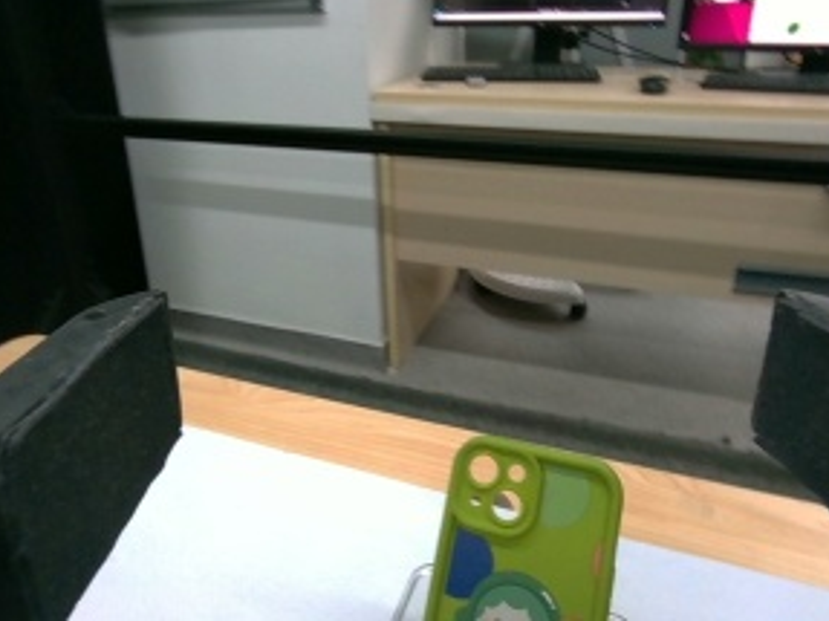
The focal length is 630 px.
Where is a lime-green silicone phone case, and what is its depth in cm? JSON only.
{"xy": [535, 495], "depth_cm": 27.8}
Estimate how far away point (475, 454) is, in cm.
29.9
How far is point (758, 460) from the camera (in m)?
1.388
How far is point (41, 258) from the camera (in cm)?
153.4
